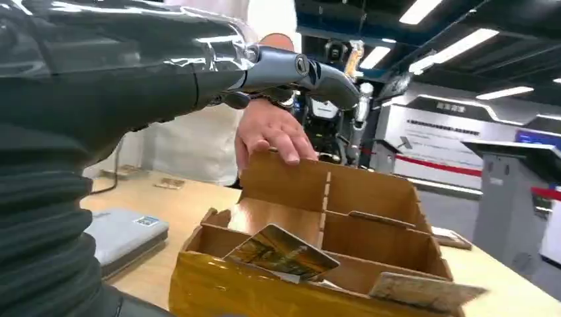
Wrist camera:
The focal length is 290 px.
Operator: Compute the depth of the surface at (200, 156) in camera coordinates.
1. 75.9cm
2. 153.0cm
Robot: 1
Operator: For this image, is the surface at (183, 152) less than 48cm away from the camera?
1. Yes
2. No
Robot: 2
Operator: distance the surface at (200, 156) and the surface at (183, 152)
1. 2.1cm
2. 3.1cm
3. 7.1cm
4. 4.7cm
Robot: 4
